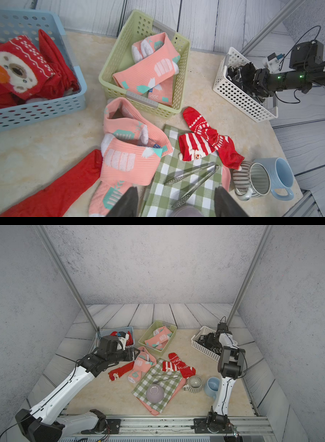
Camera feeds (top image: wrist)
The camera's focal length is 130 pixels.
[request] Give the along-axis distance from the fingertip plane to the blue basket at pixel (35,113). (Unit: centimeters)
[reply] About 16.2 centimeters
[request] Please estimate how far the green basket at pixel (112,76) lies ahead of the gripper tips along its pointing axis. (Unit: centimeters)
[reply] About 30.0 centimeters
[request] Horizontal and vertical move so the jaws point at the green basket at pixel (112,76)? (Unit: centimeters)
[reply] 16.6 centimeters to the left and 2.5 centimeters up
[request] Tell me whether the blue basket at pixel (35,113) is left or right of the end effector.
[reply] Left
